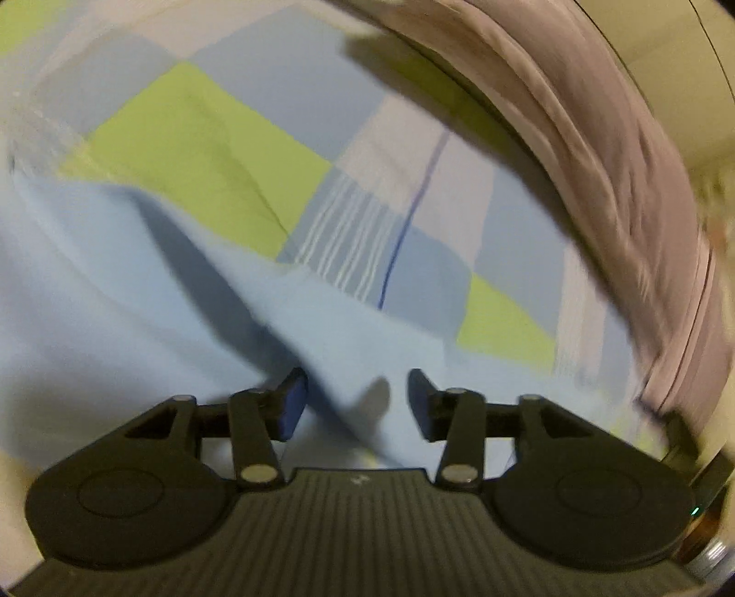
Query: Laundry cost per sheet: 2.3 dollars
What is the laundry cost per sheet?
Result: 2.3 dollars
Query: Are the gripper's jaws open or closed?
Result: The gripper's jaws are open, with a gap between them.
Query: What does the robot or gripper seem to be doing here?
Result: It seems to be handling or arranging a piece of light blue cloth.
Query: How far back from the lens is the checked sheet at <207, 133>?
Result: It's about 0.18 meters away.
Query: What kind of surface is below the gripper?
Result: It is a soft surface covered with patterned fabric in blue, green and pale patches.
